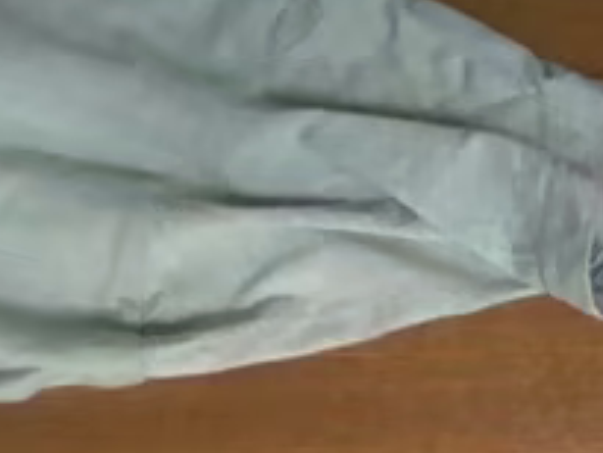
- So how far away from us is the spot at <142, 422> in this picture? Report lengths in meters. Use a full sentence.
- From the look of it, the spot at <142, 422> is 0.358 m from the camera.
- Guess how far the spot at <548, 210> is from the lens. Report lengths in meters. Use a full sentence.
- The range from the camera to the spot at <548, 210> is 0.380 m.
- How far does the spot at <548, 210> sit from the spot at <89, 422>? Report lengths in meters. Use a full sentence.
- The spot at <89, 422> and the spot at <548, 210> sit about 0.197 m from each other.
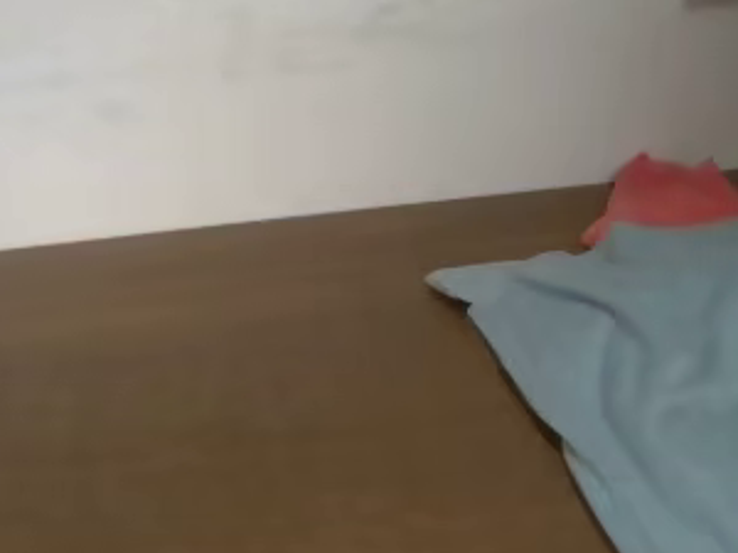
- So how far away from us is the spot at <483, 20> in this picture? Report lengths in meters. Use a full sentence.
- From the look of it, the spot at <483, 20> is 0.584 m from the camera.
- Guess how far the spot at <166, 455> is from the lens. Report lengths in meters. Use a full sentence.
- The range from the camera to the spot at <166, 455> is 0.378 m.
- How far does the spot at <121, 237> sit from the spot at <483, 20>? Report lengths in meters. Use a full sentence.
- The spot at <483, 20> and the spot at <121, 237> sit about 0.312 m from each other.
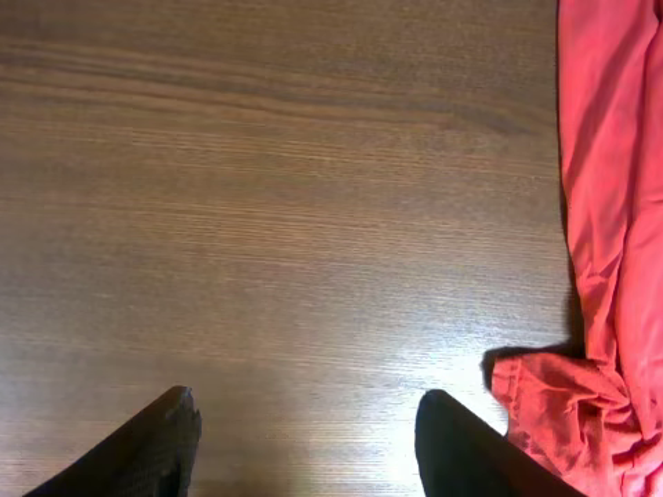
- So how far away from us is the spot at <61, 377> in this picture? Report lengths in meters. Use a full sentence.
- From the look of it, the spot at <61, 377> is 0.317 m from the camera.
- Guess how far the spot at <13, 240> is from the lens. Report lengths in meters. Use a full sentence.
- The range from the camera to the spot at <13, 240> is 0.299 m.
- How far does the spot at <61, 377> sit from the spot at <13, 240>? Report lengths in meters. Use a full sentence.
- The spot at <13, 240> and the spot at <61, 377> sit about 0.105 m from each other.
